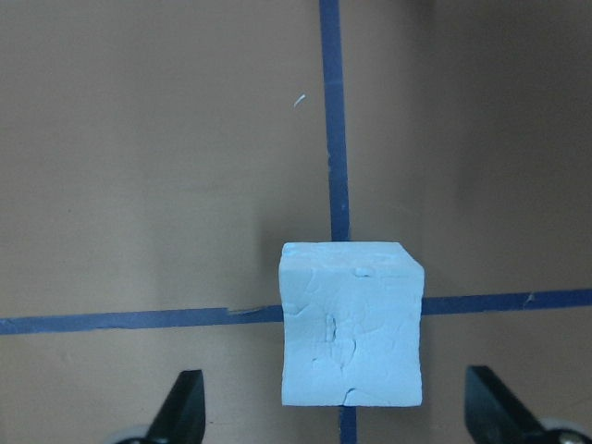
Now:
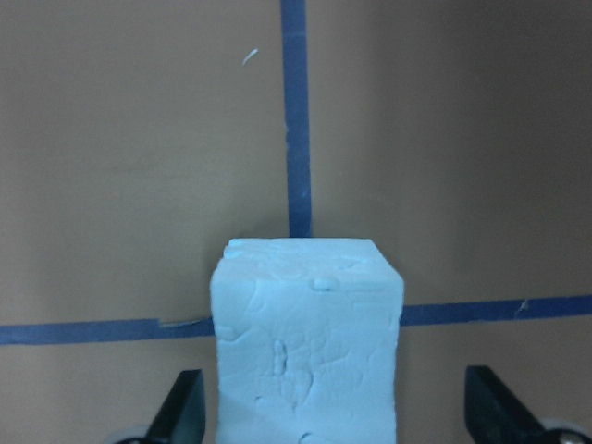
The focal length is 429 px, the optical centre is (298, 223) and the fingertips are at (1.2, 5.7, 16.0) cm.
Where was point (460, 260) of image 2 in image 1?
[473, 259]
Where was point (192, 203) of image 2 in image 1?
[254, 214]
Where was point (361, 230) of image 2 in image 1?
[389, 235]
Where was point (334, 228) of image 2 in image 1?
[368, 233]
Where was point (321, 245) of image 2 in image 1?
[358, 246]
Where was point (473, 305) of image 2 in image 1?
[486, 297]
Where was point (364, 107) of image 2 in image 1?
[391, 137]
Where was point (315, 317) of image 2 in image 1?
[357, 296]
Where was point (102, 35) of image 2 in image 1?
[186, 87]
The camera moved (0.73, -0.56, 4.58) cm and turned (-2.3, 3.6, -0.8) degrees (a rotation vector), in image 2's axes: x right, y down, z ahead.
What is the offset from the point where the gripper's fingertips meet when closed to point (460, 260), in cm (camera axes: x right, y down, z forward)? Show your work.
Match in image 1: (473, 259)
Lens distortion: small
With the camera's turn undone = (473, 259) rotated by (2.3, -3.6, 0.8) degrees = (442, 243)
Shift in x = 442 − 460 = -18 px
Pixels from centre = 442 − 298 = 144 px
Depth = (focal length × move right − pixels from centre × move ahead) / shift = (429 × 0.73 − 144 × 4.58) / (-18) = (313.17 − 659.52) / (-18) = -346.35 / (-18) = 19.2 cm
Right of the camera = (x − centre x) × depth / focal length = (460 − 298) × 19.2 / 429 = 7.3 cm
Down from the camera = (y − centre y) × depth / focal length = (260 − 223) × 19.2 / 429 = 1.7 cm
From the fingertips = (right, down, depth) − fingertips = (7.3, 1.7, 19.2) − (1.2, 5.7, 16.0) = (6.1, -4.0, 3.2) cm
Between the fingers? no
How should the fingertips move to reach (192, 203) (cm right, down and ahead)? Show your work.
Match in image 1: (254, 214)
Lens distortion: small
With the camera's turn undone = (254, 214) rotated by (2.3, -3.6, 0.8) degrees = (227, 196)
Shift in x = 227 − 192 = 35 px
Pixels from centre = 227 − 298 = -71 px
Depth = (focal length × move right − pixels from centre × move ahead) / shift = (429 × 0.73 − (-71) × 4.58) / 35 = (313.17 − (-325.18)) / 35 = 638.35 / 35 = 18.2 cm
Right of the camera = (x − centre x) × depth / focal length = (192 − 298) × 18.2 / 429 = -4.5 cm
Down from the camera = (y − centre y) × depth / focal length = (203 − 223) × 18.2 / 429 = -0.8 cm
From the fingertips = (right, down, depth) − fingertips = (-4.5, -0.8, 18.2) − (1.2, 5.7, 16.0) = (-5.7, -6.5, 2.2) cm
Between the fingers? no
